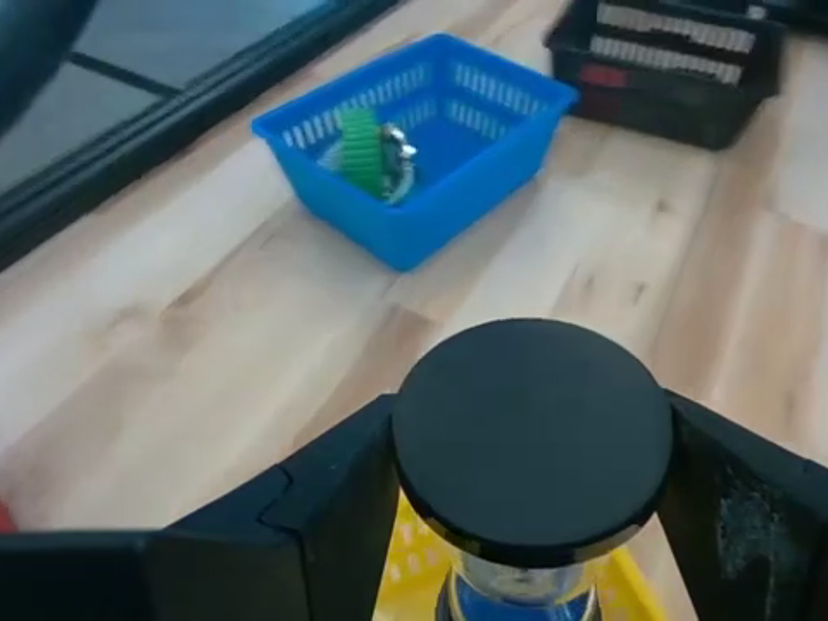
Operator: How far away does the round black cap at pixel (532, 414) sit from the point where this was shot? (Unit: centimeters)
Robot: 9.0
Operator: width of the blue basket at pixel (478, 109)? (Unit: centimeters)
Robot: 15.3
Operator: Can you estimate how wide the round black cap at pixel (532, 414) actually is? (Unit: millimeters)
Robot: 44
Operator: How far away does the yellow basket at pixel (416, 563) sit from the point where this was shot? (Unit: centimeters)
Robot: 19.9
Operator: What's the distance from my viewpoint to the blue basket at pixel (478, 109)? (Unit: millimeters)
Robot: 372
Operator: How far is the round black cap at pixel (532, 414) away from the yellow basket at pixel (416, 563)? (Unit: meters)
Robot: 0.134
